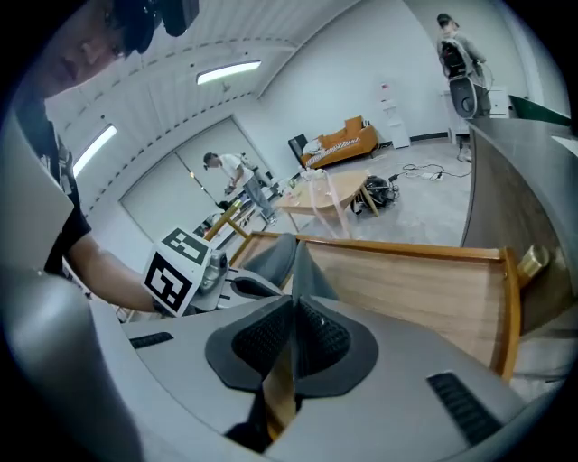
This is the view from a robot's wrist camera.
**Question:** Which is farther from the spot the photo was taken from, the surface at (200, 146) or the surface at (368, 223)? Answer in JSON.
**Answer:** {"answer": "surface at (200, 146)"}

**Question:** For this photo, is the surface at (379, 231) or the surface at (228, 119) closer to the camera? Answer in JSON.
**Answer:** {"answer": "surface at (379, 231)"}

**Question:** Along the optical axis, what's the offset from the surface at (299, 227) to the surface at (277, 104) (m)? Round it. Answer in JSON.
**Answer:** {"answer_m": 1.1}

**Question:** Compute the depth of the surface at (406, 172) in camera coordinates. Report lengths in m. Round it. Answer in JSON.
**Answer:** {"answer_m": 1.3}

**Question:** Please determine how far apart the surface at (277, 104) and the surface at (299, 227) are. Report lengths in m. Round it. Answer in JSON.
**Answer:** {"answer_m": 3.5}

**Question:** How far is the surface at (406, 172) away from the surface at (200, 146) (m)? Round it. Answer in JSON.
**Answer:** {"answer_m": 4.0}

